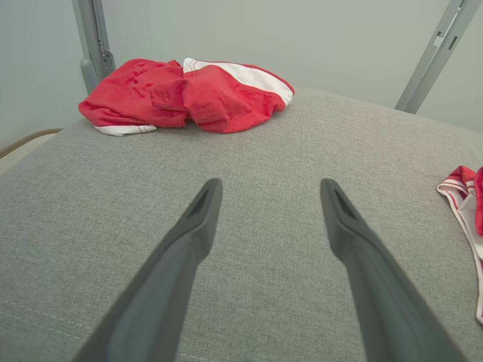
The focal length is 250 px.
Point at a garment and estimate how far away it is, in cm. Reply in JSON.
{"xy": [228, 94], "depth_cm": 28.8}
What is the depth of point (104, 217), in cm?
19.7
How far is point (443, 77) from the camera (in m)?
0.71
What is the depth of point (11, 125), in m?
0.51
